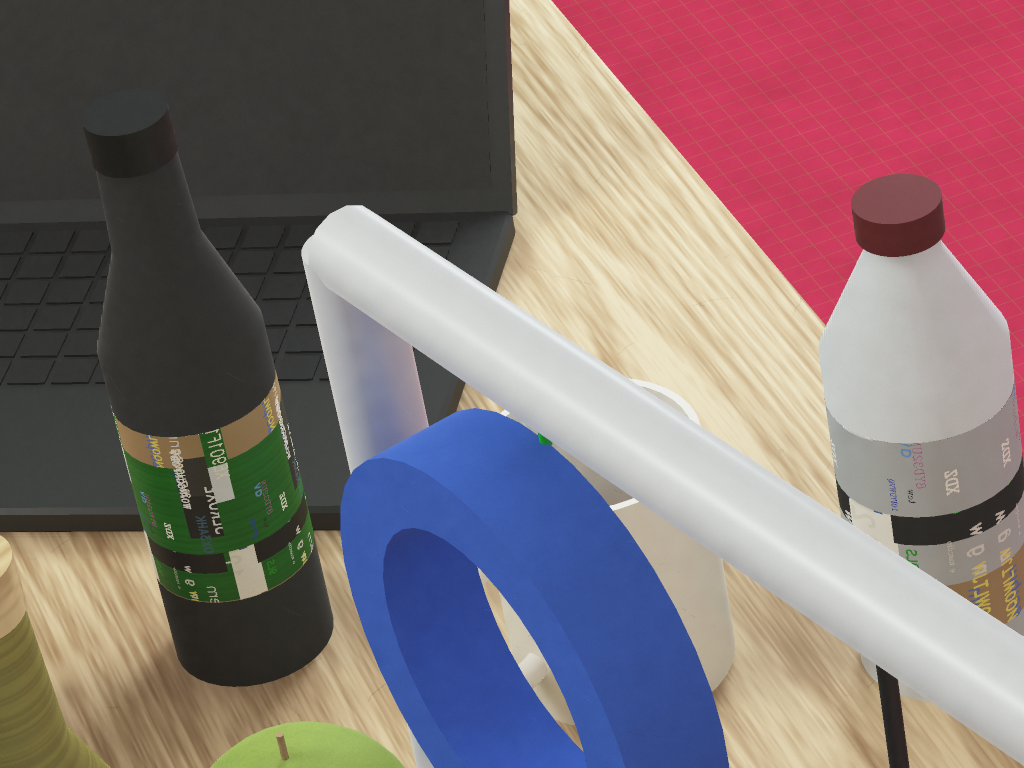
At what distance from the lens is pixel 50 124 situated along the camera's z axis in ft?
5.683

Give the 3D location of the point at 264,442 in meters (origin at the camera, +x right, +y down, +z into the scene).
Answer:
(-0.088, 0.021, 1.426)

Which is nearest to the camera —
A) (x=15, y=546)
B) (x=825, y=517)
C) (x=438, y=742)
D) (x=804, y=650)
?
(x=825, y=517)

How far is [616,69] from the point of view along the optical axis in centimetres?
315.5

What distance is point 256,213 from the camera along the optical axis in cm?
171.4

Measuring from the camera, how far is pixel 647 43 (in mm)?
3180

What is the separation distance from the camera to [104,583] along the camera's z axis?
5.053 feet

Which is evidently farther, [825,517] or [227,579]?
[227,579]

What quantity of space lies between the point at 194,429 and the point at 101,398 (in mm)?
220

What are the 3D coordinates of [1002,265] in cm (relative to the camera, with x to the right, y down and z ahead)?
(34.9, -8.4, 285.3)

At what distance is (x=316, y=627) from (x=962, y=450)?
268 mm

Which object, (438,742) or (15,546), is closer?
(438,742)

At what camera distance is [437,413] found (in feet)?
5.171

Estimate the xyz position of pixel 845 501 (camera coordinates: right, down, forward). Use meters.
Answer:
(0.115, 0.040, 1.381)

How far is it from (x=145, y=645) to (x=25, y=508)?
96mm

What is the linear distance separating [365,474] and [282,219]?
854 millimetres

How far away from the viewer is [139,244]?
1381 mm

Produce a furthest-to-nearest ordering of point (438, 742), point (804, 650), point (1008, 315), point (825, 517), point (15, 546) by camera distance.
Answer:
point (1008, 315) → point (15, 546) → point (804, 650) → point (438, 742) → point (825, 517)

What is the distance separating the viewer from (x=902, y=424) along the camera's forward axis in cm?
133.8

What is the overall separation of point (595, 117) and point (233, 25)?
0.550ft

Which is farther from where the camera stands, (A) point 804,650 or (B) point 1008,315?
(B) point 1008,315

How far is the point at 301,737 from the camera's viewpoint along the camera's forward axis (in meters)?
1.328

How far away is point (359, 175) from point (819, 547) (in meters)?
0.966
